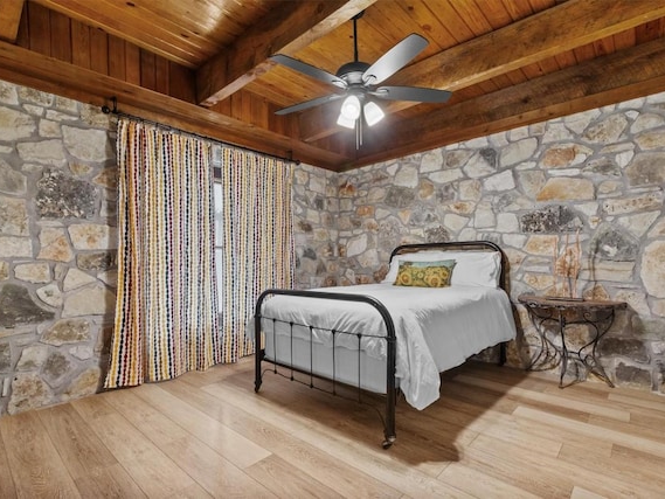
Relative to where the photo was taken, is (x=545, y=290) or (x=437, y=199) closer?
(x=545, y=290)

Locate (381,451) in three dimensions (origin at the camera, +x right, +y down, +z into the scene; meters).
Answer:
(0.25, 1.03, 1.78)

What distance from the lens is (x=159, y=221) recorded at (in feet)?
9.41

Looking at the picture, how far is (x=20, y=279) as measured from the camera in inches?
91.0

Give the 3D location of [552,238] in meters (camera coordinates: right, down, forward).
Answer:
(1.86, -0.09, 2.92)

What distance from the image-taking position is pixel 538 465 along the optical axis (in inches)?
64.4

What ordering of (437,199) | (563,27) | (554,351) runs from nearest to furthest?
(563,27) < (554,351) < (437,199)

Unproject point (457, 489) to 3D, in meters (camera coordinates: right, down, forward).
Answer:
(0.54, 1.03, 1.48)

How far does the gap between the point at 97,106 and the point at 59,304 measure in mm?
1468

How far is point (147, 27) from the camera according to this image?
2.27 metres

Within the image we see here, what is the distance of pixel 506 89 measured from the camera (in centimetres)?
304

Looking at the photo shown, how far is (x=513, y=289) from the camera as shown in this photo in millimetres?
3124

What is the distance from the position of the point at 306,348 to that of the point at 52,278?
1812 mm

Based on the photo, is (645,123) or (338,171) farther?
(338,171)

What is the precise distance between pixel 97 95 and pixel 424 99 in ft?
7.86

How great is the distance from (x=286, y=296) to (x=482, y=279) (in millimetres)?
1734

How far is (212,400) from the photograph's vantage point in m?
2.46

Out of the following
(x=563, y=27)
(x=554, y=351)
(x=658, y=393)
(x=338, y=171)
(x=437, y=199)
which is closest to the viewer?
(x=563, y=27)

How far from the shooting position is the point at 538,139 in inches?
119

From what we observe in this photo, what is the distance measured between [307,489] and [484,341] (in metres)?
1.57

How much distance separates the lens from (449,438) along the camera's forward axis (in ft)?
6.21

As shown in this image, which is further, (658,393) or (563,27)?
(658,393)

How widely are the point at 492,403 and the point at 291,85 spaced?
2936mm
